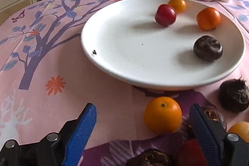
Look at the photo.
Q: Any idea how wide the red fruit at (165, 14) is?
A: 38 mm
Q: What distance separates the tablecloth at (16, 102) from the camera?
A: 171 mm
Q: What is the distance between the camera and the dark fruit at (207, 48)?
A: 199 mm
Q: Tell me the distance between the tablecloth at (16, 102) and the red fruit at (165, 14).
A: 283 mm
